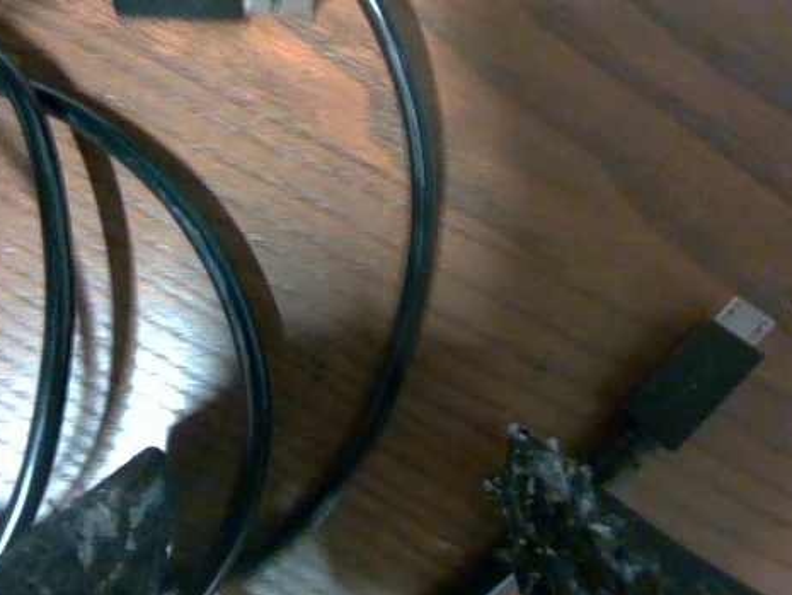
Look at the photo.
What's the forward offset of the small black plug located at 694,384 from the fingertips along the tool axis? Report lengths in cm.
0.6

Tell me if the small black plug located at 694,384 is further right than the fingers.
yes

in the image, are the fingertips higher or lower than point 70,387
lower

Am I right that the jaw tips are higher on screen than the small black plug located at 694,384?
no

